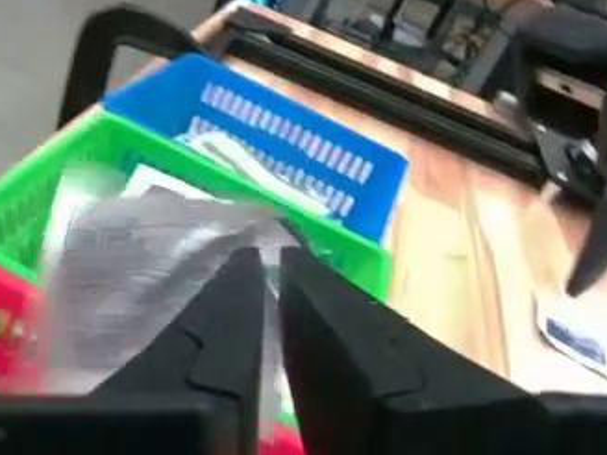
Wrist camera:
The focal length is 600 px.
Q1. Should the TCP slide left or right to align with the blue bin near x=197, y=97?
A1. Hmm, left.

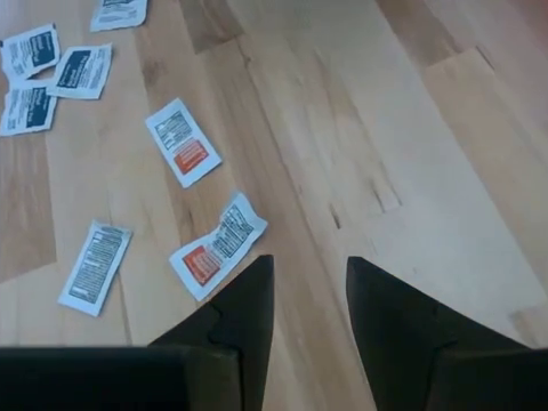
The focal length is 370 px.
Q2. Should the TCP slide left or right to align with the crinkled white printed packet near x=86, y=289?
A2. Hmm, left.

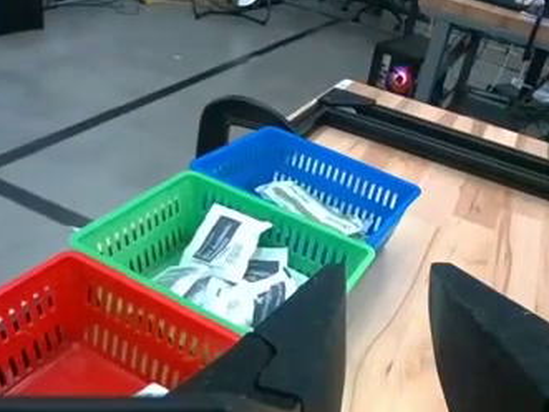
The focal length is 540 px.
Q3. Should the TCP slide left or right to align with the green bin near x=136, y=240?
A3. Hmm, left.

